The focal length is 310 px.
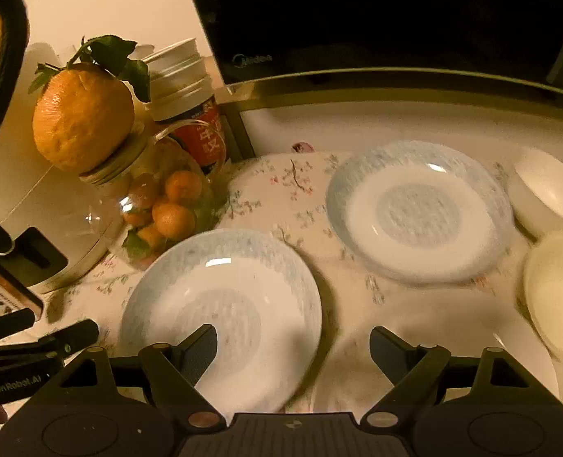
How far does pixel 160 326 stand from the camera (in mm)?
251

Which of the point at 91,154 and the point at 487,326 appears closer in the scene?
the point at 487,326

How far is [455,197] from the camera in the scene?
0.298 meters

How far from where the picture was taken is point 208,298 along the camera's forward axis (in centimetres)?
26.3

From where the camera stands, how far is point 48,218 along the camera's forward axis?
0.906 ft

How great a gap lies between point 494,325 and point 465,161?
0.668 feet

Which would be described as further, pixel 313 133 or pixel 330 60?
pixel 313 133

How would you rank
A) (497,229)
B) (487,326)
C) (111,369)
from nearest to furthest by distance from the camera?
(111,369) < (487,326) < (497,229)

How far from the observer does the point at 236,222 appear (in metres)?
0.320

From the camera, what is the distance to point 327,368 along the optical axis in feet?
0.670

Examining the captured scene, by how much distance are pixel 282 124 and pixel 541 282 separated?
1.160 ft

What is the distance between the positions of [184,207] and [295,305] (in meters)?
0.150

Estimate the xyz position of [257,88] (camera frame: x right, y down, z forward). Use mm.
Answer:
(-32, -183, 367)

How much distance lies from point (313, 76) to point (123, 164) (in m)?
0.246

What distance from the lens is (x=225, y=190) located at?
356mm

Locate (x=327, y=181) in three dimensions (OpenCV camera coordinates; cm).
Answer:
(5.1, -5.3, 33.8)

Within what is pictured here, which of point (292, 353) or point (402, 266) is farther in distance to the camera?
point (402, 266)

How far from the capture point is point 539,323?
0.595 feet

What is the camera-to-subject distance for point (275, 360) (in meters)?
0.218

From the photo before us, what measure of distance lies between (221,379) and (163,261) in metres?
0.137

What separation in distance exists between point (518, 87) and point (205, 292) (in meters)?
0.402

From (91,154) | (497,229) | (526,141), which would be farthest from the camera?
(526,141)

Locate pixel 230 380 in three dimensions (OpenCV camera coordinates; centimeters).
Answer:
(-4.1, 11.7, 21.3)
